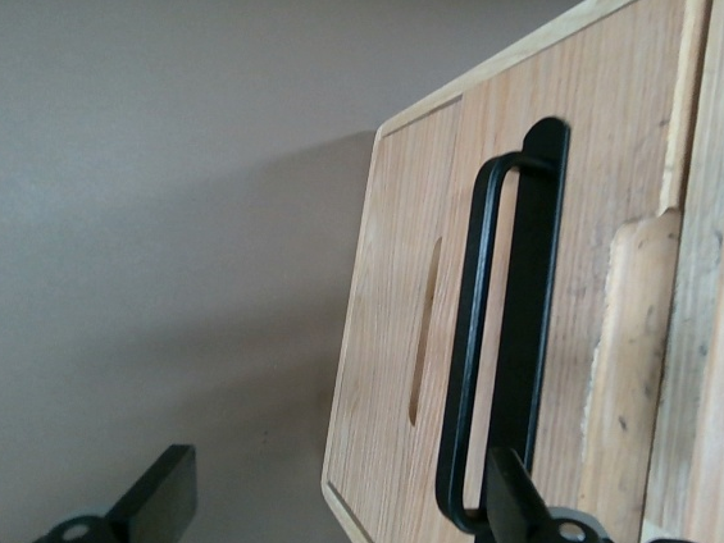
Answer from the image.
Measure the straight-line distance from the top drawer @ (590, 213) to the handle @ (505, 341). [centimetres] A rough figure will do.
Just about 7 cm.
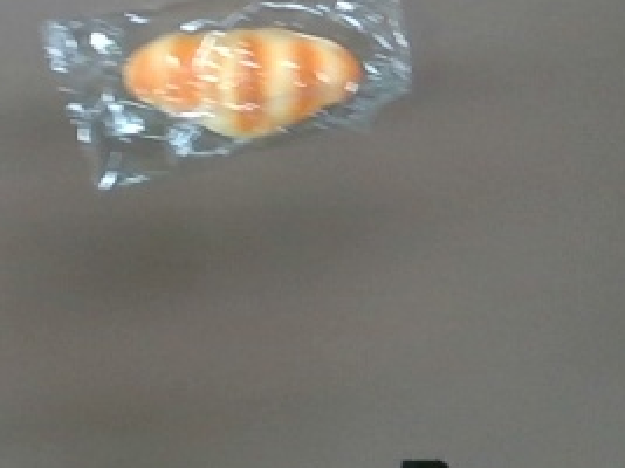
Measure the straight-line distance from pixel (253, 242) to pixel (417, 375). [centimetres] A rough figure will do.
Just about 15 cm.
